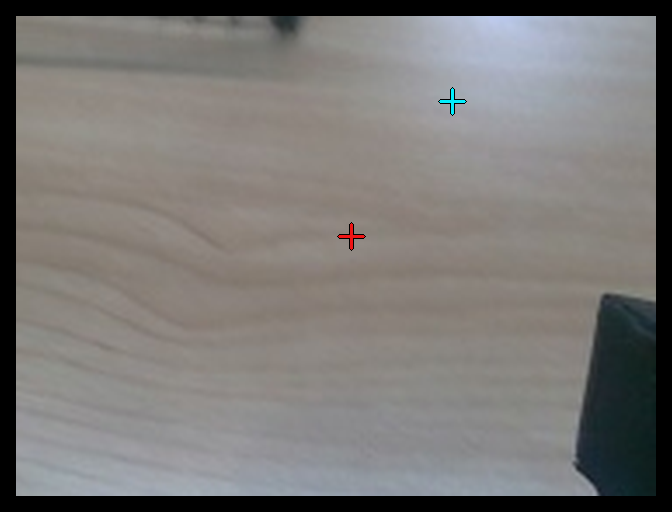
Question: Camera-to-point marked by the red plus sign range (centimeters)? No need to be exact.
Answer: Around 20 cm

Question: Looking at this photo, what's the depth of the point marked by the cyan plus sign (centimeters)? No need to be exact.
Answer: Around 23 cm

